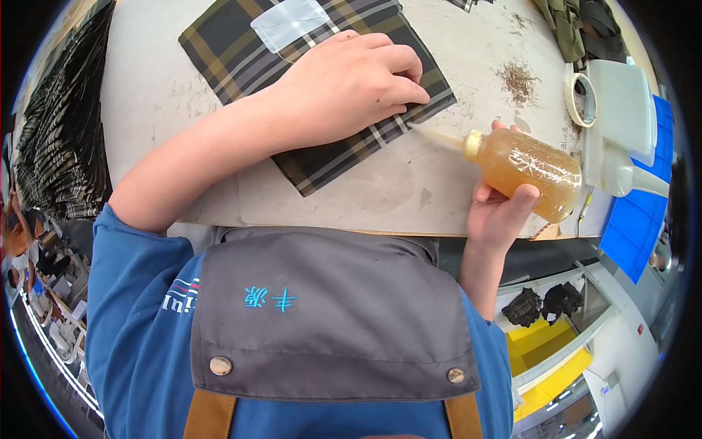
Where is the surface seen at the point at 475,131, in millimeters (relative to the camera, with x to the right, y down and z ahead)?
(118, -74, 167)

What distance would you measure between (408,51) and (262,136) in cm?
12.8

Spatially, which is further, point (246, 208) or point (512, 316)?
point (512, 316)

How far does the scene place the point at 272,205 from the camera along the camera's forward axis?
0.24 meters

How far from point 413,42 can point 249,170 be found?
8.66 inches

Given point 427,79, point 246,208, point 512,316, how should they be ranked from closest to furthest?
point 427,79 → point 246,208 → point 512,316

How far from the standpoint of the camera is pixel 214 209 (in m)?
0.24

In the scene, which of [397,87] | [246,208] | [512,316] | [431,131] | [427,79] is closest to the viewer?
[397,87]

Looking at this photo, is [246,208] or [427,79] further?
[246,208]

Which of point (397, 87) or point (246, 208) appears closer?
point (397, 87)

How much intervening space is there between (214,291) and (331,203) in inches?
5.84

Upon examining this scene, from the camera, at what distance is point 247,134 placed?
134 millimetres

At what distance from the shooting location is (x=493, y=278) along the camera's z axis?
22.8 centimetres

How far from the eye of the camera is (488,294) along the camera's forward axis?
240 mm

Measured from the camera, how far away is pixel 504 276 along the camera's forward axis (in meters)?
1.82

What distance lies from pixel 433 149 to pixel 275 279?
0.20m

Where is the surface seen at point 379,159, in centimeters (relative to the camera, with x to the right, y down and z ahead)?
(3.7, -5.6, 22.5)

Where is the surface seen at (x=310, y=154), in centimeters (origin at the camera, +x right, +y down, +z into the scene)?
(-3.2, -6.0, 21.8)

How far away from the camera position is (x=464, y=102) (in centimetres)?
19.9

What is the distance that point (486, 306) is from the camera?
0.819 ft

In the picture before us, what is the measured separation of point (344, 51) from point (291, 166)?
12.6 cm

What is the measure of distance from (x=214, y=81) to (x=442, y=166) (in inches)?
10.46

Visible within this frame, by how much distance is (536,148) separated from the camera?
0.415 ft
